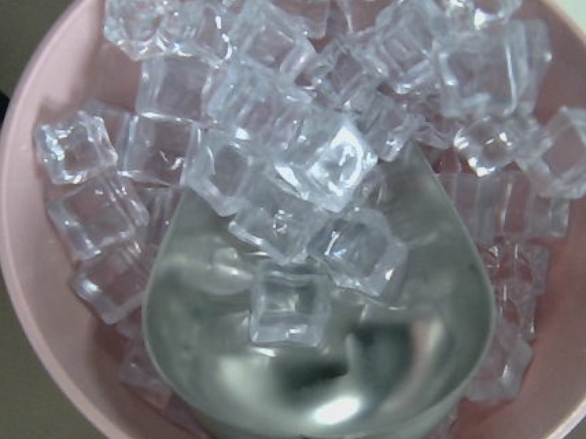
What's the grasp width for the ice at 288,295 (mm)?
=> About 21 millimetres
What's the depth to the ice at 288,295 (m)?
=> About 0.170 metres
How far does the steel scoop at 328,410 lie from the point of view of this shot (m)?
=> About 0.149 metres
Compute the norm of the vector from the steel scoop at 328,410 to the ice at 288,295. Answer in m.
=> About 0.036 metres
